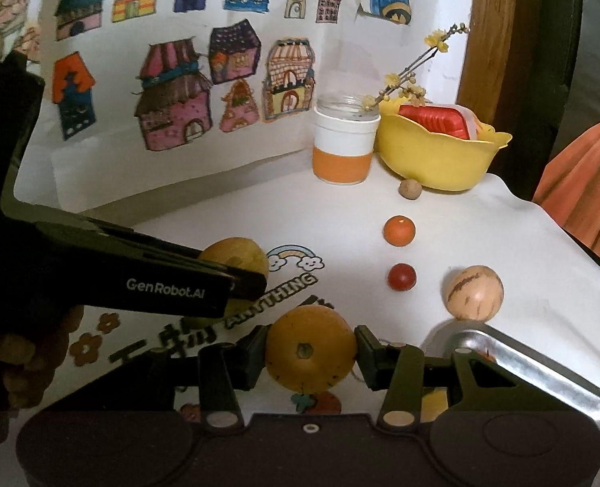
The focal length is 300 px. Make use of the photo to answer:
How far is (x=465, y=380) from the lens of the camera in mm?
65

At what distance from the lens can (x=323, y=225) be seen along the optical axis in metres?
0.32

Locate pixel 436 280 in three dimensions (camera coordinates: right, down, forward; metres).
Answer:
(0.127, 0.034, 0.259)

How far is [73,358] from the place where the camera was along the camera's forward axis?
17.1 centimetres

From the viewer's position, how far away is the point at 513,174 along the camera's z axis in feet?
1.94

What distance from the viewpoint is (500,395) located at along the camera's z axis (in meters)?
0.06

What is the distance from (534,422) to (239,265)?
0.17 meters

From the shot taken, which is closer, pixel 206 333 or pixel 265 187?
pixel 206 333

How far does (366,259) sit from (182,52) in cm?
26.5

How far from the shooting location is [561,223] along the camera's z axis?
519 mm

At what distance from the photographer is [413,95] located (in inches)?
13.42

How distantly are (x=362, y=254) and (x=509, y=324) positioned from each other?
15.7cm

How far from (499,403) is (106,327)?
0.25 meters

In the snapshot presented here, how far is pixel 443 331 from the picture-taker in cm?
20.3

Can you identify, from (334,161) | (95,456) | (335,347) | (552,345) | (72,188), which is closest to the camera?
(95,456)

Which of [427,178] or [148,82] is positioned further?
[427,178]

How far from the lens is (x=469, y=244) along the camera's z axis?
30.5 cm

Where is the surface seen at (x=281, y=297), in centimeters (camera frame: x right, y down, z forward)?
(-1.5, 4.3, 23.8)

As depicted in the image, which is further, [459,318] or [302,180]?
[302,180]

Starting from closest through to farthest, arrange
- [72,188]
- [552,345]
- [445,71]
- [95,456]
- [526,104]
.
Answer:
[95,456], [552,345], [72,188], [445,71], [526,104]

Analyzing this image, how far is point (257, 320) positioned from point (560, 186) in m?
0.72

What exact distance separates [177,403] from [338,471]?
0.527 feet

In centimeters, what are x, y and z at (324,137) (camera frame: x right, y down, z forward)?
(2.9, -12.9, 35.2)
